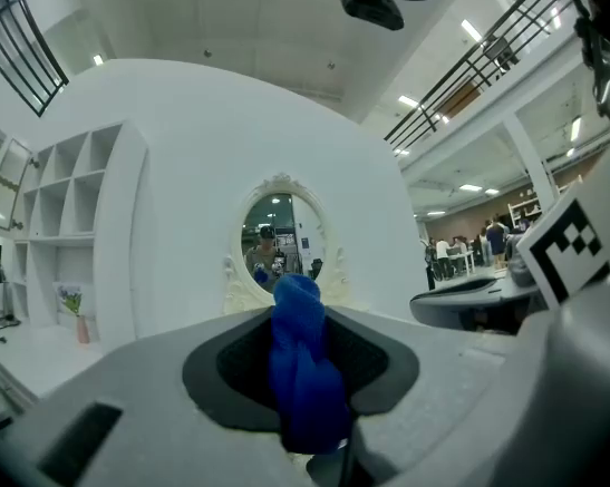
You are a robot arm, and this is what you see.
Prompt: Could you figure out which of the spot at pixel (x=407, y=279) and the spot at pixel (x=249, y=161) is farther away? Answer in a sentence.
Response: Between the spot at pixel (x=407, y=279) and the spot at pixel (x=249, y=161), the one lying at greater depth is the spot at pixel (x=407, y=279).

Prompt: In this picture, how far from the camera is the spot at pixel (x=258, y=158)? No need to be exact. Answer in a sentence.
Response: By my estimate, the spot at pixel (x=258, y=158) is 92 centimetres from the camera.

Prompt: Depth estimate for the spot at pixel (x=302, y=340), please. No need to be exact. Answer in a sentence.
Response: Measured from the camera, the spot at pixel (x=302, y=340) is 9 centimetres away.

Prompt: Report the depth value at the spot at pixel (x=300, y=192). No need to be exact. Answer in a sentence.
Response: From the lens, the spot at pixel (x=300, y=192) is about 92 centimetres away.

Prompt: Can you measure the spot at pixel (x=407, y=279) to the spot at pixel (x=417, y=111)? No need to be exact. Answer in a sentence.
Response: In the real scene, the spot at pixel (x=407, y=279) and the spot at pixel (x=417, y=111) are separated by 436 centimetres, point to point.

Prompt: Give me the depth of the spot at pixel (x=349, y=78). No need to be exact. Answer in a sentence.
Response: The z-distance from the camera to the spot at pixel (x=349, y=78) is 329 centimetres.

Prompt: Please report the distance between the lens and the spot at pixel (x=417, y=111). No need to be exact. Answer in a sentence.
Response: The spot at pixel (x=417, y=111) lies at roughly 293 centimetres from the camera.

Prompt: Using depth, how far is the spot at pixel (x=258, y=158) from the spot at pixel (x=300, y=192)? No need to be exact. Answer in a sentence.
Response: Taking depth into account, the spot at pixel (x=258, y=158) and the spot at pixel (x=300, y=192) are 35 centimetres apart.

